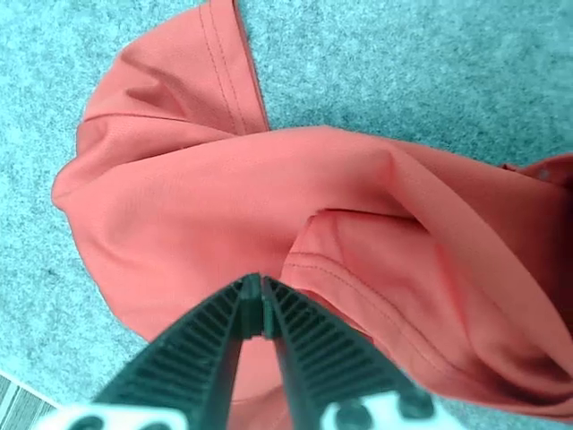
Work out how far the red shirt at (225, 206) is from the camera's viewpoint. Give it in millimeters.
I'd say 181 mm.
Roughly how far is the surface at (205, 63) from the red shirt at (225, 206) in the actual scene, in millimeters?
Around 75 mm.
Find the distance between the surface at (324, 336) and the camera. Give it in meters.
Close to 0.099 m.
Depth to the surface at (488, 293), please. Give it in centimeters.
Roughly 15.3 cm from the viewpoint.
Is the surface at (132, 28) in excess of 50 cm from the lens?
no
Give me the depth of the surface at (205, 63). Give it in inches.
Looks like 7.9 in.
